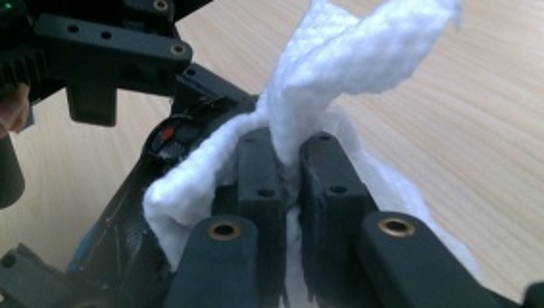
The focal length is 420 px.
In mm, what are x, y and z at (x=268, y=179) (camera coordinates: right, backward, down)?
(-1, -83, 5)

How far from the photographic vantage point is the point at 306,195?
0.287 feet

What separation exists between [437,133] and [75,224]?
265 mm

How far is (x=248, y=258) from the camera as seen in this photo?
64mm

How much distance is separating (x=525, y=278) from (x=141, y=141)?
0.921ft

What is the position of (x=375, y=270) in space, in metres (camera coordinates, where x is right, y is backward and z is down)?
(0.016, -0.066, 0.018)

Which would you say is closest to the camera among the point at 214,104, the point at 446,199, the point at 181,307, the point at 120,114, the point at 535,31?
the point at 181,307

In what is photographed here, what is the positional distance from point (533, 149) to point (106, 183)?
295 millimetres

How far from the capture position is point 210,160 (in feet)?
0.310

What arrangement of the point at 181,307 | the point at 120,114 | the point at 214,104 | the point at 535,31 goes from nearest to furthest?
the point at 181,307 < the point at 214,104 < the point at 535,31 < the point at 120,114

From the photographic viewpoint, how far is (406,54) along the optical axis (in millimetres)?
87

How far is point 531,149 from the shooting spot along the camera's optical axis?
9.84 inches

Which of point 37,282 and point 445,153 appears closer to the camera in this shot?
point 37,282

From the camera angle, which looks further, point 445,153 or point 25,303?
point 445,153

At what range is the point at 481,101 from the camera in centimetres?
28.1

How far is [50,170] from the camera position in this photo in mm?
358

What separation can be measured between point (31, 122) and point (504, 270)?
43.0cm

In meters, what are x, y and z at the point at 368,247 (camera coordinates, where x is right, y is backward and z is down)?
(0.015, -0.069, 0.015)

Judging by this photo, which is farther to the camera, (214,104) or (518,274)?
(518,274)

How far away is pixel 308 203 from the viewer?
0.086 metres

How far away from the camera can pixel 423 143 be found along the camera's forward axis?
272mm

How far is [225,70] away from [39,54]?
276 millimetres

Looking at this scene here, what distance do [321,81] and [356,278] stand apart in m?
0.041
